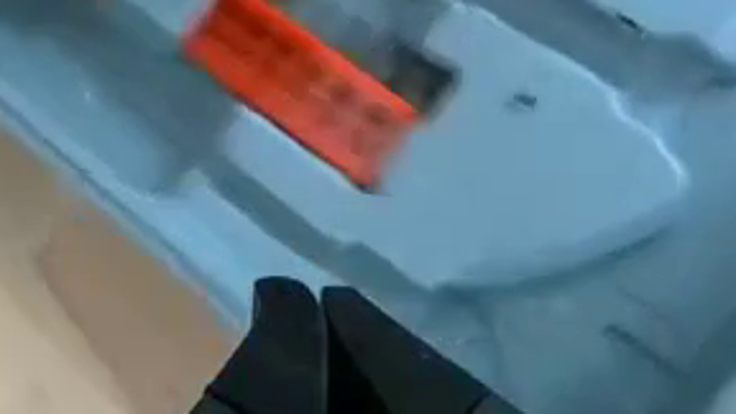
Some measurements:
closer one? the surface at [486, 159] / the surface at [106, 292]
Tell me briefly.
The nearer one is the surface at [486, 159].
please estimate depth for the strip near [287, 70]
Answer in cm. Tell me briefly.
15.9 centimetres.
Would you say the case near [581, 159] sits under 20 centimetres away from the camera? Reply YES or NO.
YES
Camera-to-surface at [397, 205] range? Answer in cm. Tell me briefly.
14.9 centimetres, roughly.
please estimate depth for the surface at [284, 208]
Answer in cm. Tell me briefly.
Looks like 15.5 centimetres.
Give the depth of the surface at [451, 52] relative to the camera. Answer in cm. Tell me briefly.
About 15.0 centimetres.
